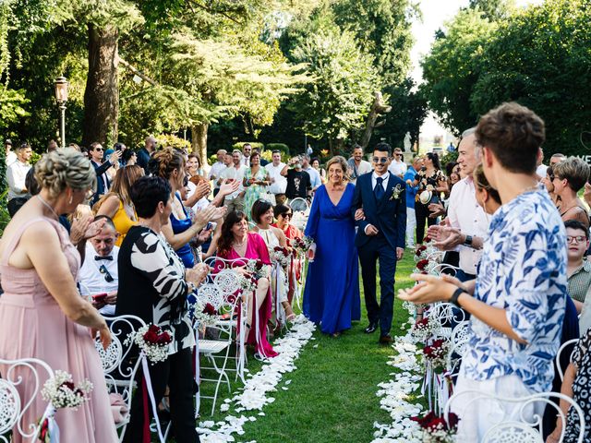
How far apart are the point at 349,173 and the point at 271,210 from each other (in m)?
1.15

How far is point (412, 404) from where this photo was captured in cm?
545

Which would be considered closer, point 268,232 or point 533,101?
point 268,232

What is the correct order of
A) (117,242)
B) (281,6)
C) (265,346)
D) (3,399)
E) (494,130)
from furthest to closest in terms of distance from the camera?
(281,6) → (265,346) → (117,242) → (3,399) → (494,130)

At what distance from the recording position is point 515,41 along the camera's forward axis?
36125 millimetres

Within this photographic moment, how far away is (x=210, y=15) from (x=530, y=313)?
1954 cm

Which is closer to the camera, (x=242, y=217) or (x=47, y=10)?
(x=242, y=217)

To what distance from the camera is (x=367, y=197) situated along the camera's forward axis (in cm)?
756

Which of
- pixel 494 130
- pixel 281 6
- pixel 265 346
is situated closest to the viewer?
pixel 494 130

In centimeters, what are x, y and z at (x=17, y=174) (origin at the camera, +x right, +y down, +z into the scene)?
(-495, -83, 1105)

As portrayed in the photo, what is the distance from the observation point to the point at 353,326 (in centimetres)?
824

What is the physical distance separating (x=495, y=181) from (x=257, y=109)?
72.2 feet

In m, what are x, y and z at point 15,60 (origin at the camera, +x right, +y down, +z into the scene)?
(-7.98, -4.59, 17.72)

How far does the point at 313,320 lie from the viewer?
27.1 ft

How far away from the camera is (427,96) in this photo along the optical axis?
5016cm

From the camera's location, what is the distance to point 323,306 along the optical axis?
8.16 metres

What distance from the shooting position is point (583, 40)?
33.4 meters

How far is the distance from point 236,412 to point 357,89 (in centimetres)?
3393

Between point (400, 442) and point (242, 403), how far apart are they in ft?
4.89

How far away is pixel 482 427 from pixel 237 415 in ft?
10.4

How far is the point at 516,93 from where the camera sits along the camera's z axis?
116 ft

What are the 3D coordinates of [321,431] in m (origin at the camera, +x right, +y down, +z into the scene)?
(0.21, 1.69, 4.99)

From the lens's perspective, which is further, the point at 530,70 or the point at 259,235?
the point at 530,70
